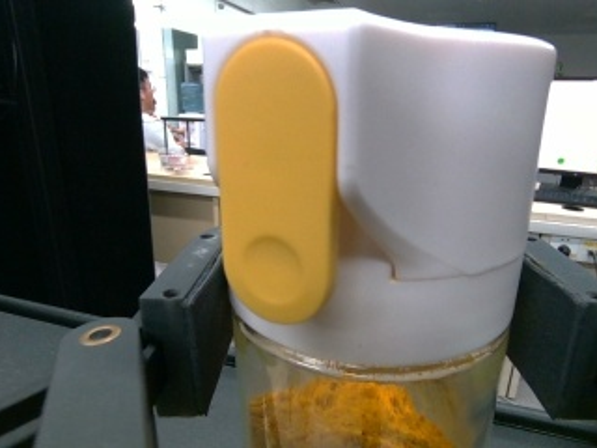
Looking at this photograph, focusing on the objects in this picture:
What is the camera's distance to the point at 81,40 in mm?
1073

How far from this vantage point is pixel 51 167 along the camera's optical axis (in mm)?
1141

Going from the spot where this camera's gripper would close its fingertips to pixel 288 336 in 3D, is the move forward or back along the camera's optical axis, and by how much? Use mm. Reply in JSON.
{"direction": "back", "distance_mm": 41}

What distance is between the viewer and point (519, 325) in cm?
8.5

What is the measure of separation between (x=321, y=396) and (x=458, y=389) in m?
0.025

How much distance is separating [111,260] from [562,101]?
155.3 cm

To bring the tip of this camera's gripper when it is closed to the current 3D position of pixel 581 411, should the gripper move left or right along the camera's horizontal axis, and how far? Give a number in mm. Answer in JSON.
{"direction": "right", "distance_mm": 38}

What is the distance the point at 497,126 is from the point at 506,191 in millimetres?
11

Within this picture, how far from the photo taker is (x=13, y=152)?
115.5 cm

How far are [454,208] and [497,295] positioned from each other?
0.071ft

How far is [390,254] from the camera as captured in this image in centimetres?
6.2

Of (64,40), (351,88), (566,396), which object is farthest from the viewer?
(64,40)

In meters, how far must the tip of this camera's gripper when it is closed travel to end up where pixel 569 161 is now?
1.542

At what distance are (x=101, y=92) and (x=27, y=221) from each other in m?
0.457

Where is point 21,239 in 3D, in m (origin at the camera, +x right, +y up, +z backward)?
(-0.826, -0.048, -1.261)

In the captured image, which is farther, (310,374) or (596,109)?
(596,109)

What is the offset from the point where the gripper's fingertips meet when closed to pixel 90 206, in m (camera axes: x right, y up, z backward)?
(-0.616, 0.058, -1.101)

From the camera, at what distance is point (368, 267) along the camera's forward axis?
0.207ft

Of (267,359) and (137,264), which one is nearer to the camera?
(267,359)

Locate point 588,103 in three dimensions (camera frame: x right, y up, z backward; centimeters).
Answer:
(96.0, 39.9, -127.3)

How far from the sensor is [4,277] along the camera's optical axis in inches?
49.53

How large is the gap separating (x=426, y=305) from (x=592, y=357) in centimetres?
3.5

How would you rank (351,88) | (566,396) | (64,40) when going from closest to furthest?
(351,88) → (566,396) → (64,40)

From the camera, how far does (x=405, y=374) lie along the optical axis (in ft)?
0.226

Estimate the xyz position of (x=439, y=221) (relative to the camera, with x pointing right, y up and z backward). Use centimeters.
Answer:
(2.2, 0.0, -6.1)

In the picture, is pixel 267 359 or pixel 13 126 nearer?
pixel 267 359

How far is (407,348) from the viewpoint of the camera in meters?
0.067
